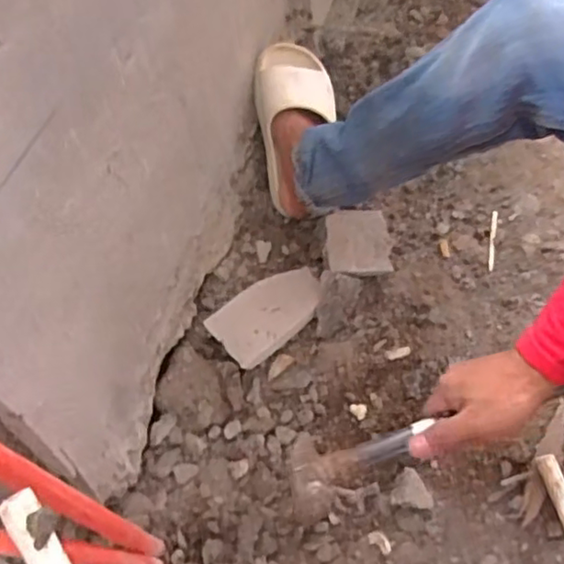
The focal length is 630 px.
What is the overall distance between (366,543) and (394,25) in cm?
94.0

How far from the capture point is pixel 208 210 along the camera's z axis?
0.854m

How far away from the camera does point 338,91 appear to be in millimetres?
1078

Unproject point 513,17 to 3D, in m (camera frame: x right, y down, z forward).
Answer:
(0.206, -0.235, 0.531)

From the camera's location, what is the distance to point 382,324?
819mm

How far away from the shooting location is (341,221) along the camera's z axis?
0.851 metres

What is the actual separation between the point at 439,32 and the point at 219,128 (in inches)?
23.84

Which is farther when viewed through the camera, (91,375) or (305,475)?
(91,375)

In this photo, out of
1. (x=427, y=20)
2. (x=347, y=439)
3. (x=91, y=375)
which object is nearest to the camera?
(x=91, y=375)

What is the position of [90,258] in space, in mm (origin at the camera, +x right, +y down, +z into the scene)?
(-173, -23, 591)

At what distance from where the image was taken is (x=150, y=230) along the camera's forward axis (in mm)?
698

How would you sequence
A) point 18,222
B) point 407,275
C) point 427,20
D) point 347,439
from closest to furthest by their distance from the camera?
1. point 18,222
2. point 347,439
3. point 407,275
4. point 427,20

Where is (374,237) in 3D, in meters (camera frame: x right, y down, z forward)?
(0.124, -0.060, 0.838)

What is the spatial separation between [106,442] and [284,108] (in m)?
0.482

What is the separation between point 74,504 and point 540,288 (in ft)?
1.953

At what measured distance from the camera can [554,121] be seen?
52.7 centimetres

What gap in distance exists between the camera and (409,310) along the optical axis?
823 millimetres

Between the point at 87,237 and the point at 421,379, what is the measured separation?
1.406 feet

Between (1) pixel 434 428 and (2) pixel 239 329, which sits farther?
(2) pixel 239 329

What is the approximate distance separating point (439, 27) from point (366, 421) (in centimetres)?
82.7

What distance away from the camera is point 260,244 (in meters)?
0.893

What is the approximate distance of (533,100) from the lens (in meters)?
0.538

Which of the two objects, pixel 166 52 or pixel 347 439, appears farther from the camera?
pixel 347 439
